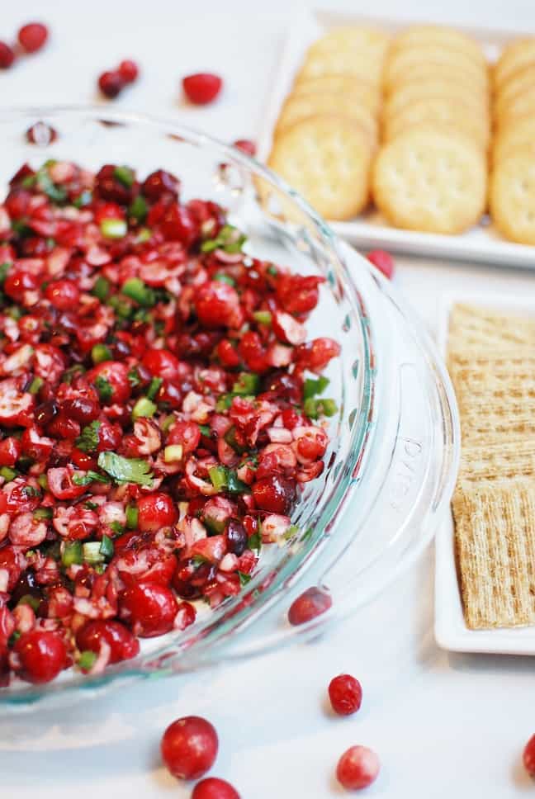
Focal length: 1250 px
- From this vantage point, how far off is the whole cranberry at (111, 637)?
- That's 0.326 metres.
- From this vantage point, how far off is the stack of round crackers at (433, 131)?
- That's 0.453 metres.
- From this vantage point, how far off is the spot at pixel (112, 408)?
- That's 0.378 metres.
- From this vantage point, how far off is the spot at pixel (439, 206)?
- That's 0.452 metres.
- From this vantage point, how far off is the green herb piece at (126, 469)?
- That's 0.363 metres.
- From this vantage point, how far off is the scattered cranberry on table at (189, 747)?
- That's 0.333 metres.
